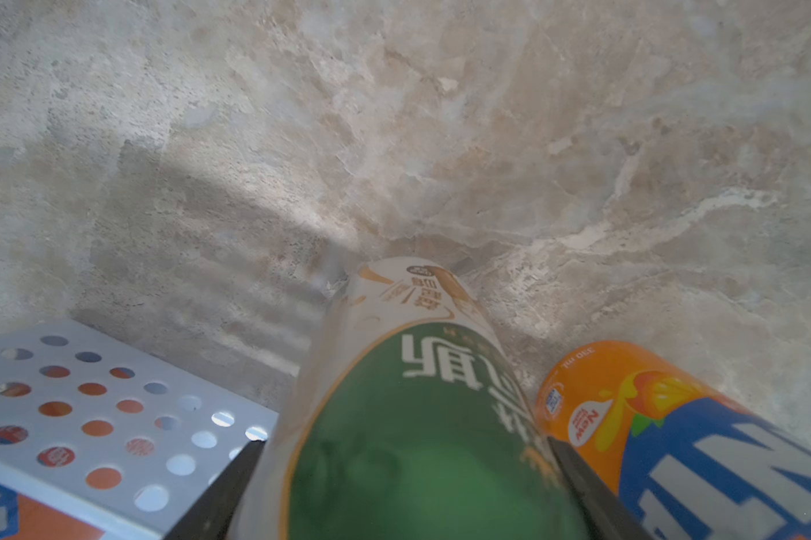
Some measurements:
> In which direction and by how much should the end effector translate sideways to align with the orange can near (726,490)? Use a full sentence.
The lateral move that lines the hand up with the orange can near (726,490) is 7.3 cm to the right.
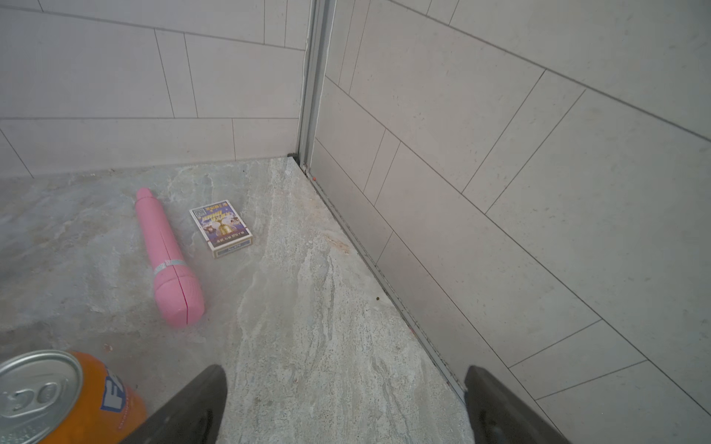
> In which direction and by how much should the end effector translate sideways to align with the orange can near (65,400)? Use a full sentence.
The lateral move that lines the hand up with the orange can near (65,400) is 17.0 cm to the left.
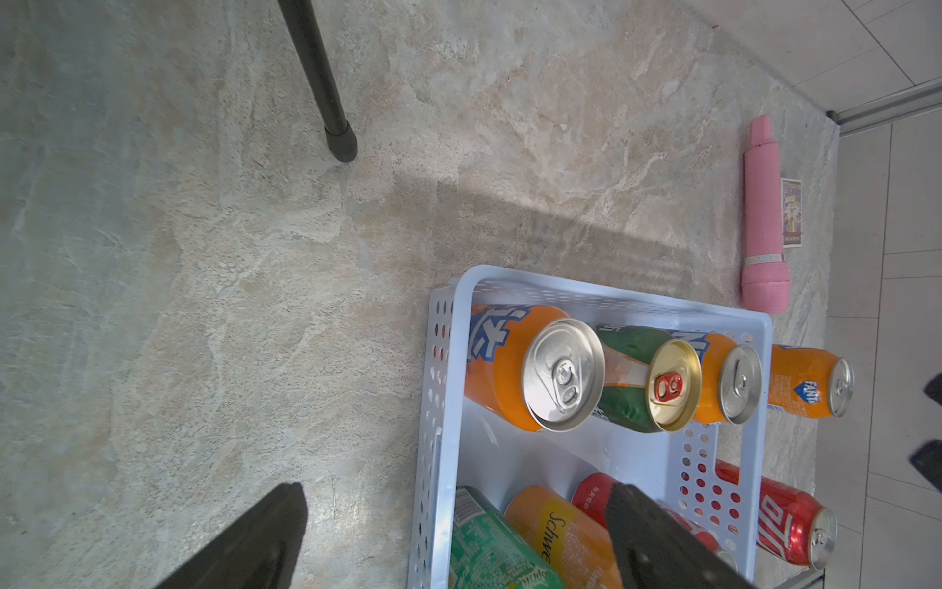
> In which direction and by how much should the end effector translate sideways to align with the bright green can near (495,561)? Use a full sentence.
The lateral move that lines the hand up with the bright green can near (495,561) is 2.2 cm to the right.
